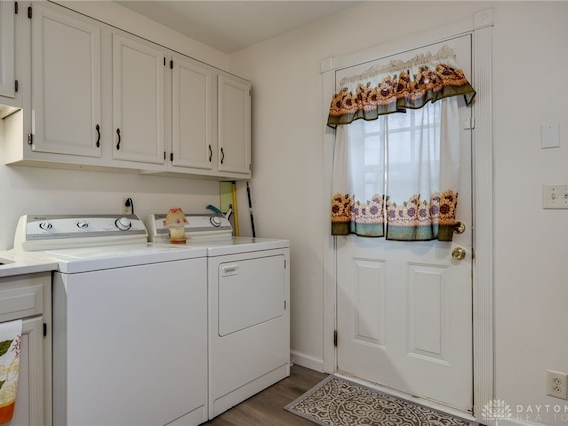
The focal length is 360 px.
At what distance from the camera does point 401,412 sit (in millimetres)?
2035

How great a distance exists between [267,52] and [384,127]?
49.5 inches

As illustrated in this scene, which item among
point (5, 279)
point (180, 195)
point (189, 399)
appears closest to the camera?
point (5, 279)

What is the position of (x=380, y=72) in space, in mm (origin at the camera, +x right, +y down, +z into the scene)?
(604, -882, 2266)

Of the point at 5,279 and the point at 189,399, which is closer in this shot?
the point at 5,279

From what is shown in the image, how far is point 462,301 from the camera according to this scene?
79.7 inches

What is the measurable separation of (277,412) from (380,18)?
8.21 ft

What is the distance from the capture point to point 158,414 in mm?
1724

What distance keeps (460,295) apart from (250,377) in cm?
132

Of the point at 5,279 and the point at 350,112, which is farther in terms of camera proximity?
the point at 350,112

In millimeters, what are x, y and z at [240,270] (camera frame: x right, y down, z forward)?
(-262, 345, 2137)

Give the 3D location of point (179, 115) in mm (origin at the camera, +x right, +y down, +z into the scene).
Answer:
(-704, -656, 2385)

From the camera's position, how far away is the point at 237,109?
279 centimetres

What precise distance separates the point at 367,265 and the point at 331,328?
538mm

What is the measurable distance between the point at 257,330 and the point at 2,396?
1.30 m

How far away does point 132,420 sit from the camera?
5.33 feet

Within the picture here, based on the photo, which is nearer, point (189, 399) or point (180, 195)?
point (189, 399)

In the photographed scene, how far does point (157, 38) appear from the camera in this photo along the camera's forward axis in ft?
8.55

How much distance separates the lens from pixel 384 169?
2.24 metres

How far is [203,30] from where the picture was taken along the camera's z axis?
2.72 metres

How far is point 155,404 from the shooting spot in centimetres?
171

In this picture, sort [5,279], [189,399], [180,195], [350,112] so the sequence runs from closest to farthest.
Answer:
[5,279]
[189,399]
[350,112]
[180,195]

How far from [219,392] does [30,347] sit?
1.00 m
